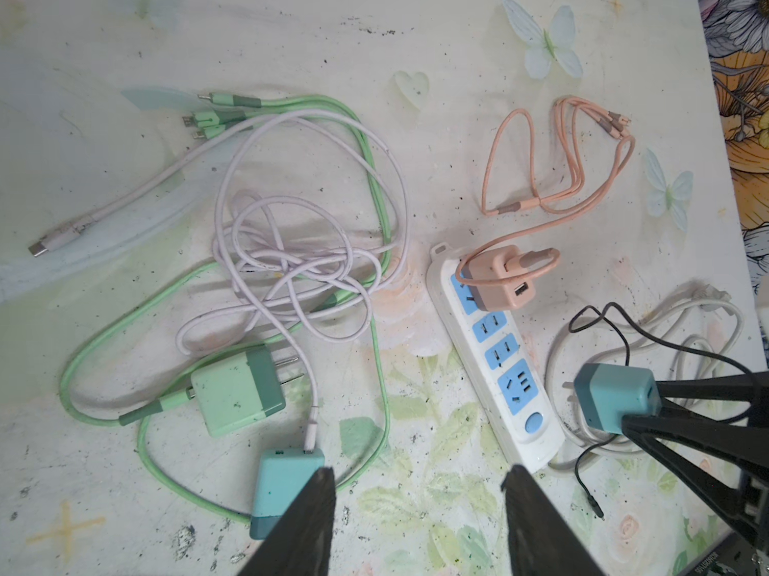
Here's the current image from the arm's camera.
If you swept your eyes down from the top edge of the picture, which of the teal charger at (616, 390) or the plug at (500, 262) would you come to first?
the plug
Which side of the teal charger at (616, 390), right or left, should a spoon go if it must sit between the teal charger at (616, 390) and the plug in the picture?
left
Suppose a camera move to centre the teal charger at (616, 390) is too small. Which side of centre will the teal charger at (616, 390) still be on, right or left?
right
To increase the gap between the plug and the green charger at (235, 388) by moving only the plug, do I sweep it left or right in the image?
right
